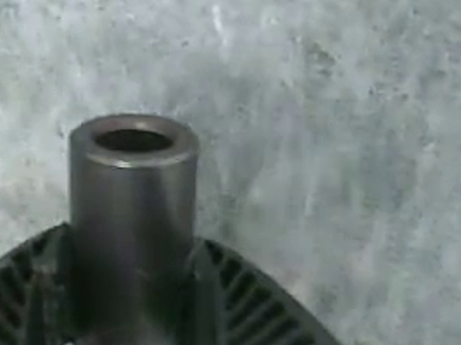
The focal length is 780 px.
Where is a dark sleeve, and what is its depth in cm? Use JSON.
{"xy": [132, 235], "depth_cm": 11.4}
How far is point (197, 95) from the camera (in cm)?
15.5
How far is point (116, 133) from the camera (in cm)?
12.3
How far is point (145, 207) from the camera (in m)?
0.113
